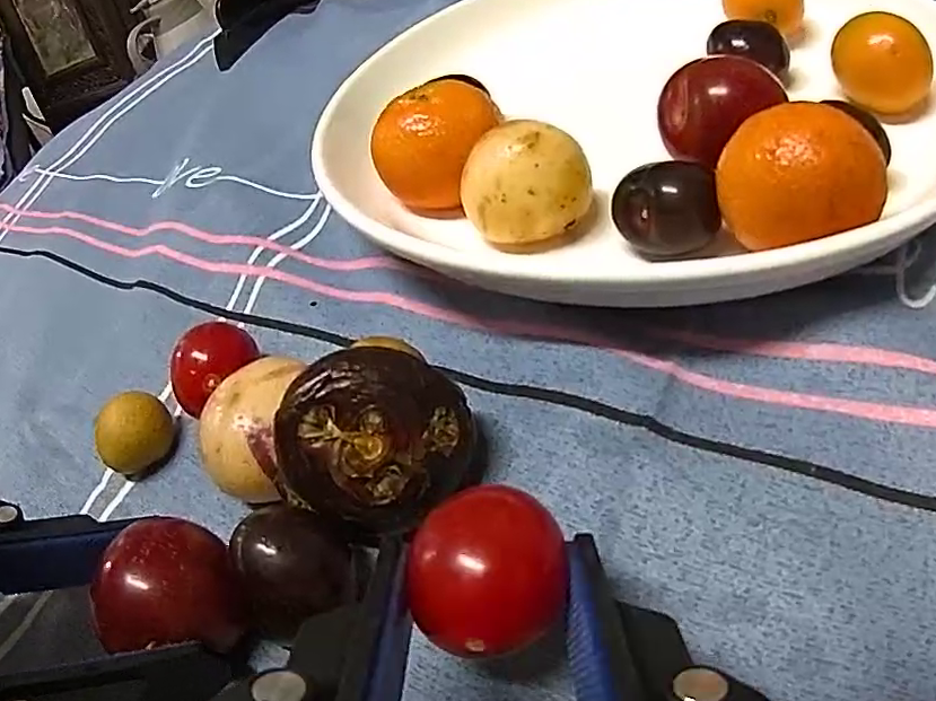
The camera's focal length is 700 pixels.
**How wide does the red tomato seen at <486, 563> measure? [centimetres] Digits only.**
2.6

**Between the large dark purple fruit seen at <373, 431> and the white oval plate, what's closest to the camera?**
large dark purple fruit

**How far is the red tomato seen at <486, 563> from me, looking through this camera? [centimetres] Digits only.**
10.8

